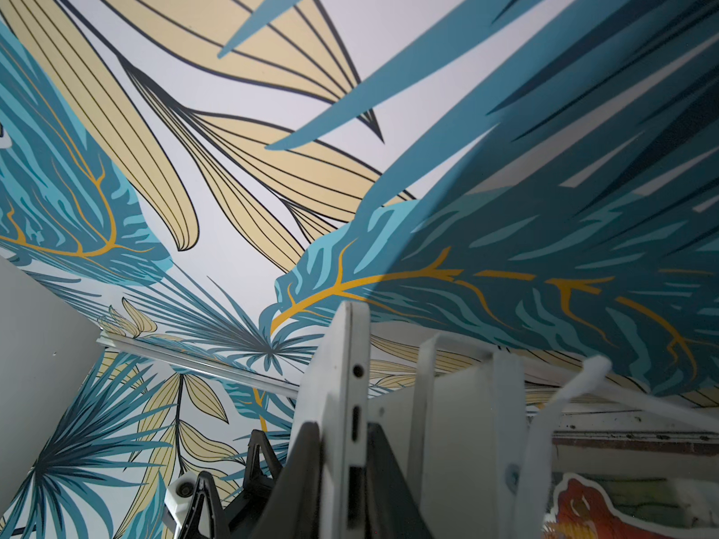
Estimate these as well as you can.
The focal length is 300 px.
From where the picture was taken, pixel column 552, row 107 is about 13.2 centimeters away.
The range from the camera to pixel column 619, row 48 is 11.2 centimeters.
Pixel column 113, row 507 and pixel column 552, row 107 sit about 104.6 centimeters from each other.
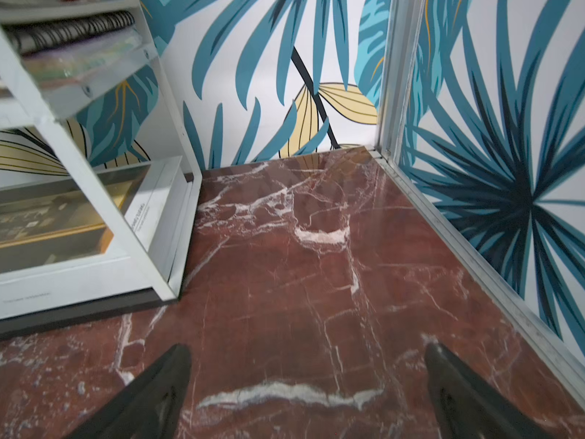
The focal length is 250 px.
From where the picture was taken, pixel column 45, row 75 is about 13.2 centimeters away.
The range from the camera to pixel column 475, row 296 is 21.6 centimeters.
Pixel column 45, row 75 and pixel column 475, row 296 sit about 33.3 centimeters from each other.
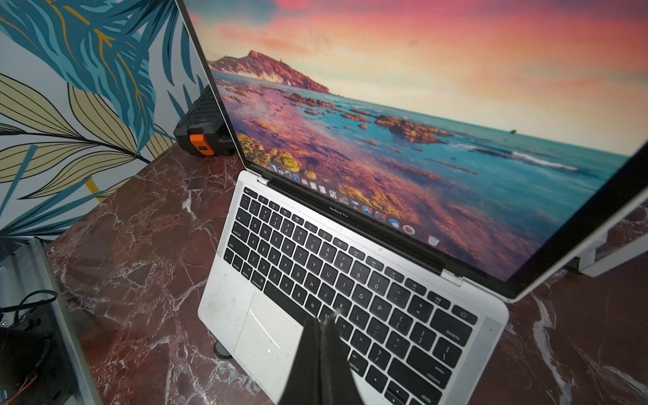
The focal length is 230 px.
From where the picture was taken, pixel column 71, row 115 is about 50.0 centimeters away.
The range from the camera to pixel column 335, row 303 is 23.3 centimeters.
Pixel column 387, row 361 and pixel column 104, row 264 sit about 53.4 centimeters from each other.
